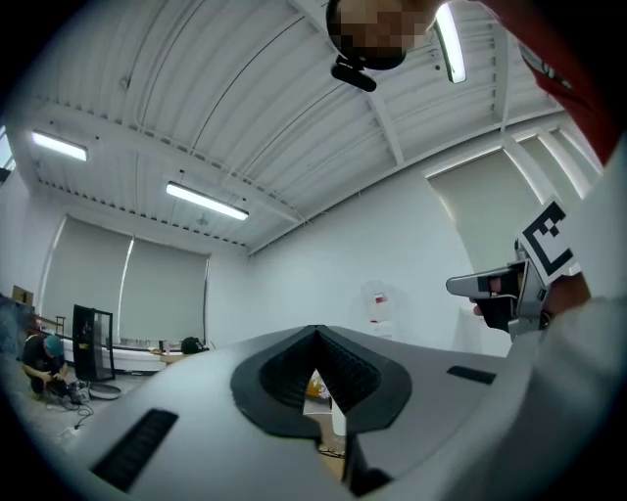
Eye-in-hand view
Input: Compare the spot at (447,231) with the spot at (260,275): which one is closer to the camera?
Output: The spot at (447,231)
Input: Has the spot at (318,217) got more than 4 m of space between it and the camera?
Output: No
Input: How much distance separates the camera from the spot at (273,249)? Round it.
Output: 3.1 m
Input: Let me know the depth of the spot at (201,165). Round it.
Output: 1.4 m
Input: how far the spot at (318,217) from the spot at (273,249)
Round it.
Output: 1.2 m
